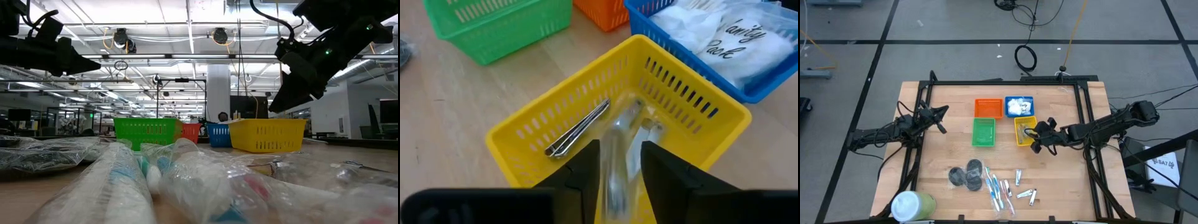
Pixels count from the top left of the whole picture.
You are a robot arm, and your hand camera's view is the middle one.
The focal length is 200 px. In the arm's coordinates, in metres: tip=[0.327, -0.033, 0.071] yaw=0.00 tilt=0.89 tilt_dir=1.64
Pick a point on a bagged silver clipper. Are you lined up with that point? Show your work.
Bagged silver clipper: at (618, 159)
Spot straight below the gripper: (618, 176)
Offset right in the picture ≈ 0.001 m
Offset up in the picture ≈ 0.016 m
Picture right, in the arm's axes = (cos(yaw), sin(yaw)) = (cos(0.00), sin(0.00)) = (1.000, 0.000)
Picture up, in the arm's axes = (-sin(yaw), cos(yaw)) = (0.000, 1.000)
Move = offset right × picture right + offset up × picture up = 0.001 × (1.000, 0.000) + 0.016 × (0.000, 1.000) = (0.001, 0.016) m
Goal = tip + move = (0.327, -0.033) + (0.001, 0.016) = (0.328, -0.017) m
Length of the move = √(0.001² + 0.016²) = 0.016 m
Lined up (within 0.02 m)? 0.016 < 0.02, so yes
